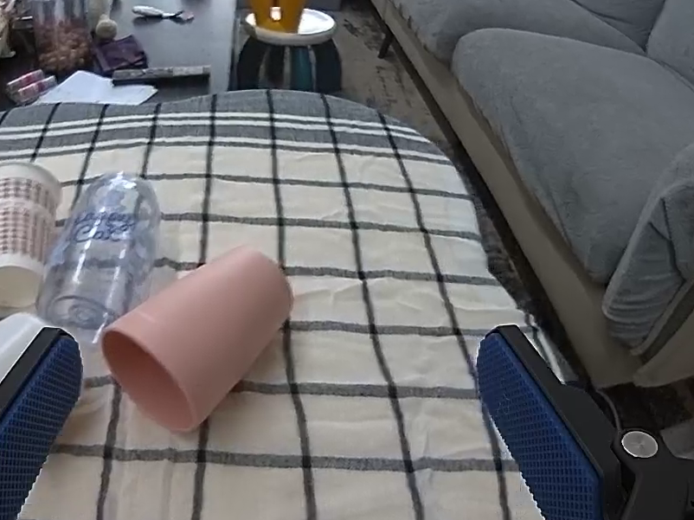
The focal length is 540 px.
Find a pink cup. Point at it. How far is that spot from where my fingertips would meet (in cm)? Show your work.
Where the fingertips would meet: at (283, 333), depth ≈ 12.9 cm
Pink cup: at (182, 350), depth ≈ 26.3 cm
Ahead = object depth − fingertip depth = 26.3 − 12.9 = 13.4 cm
Right of the fingertips ≈ -5.1 cm
Down from the fingertips ≈ 4.8 cm
Straight-line distance = √(ahead² + right² + down²) = √(13.4² + (-5.1)² + 4.8²) = 15.1 cm
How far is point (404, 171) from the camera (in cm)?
50.3
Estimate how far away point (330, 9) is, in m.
2.361
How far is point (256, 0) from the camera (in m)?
1.413
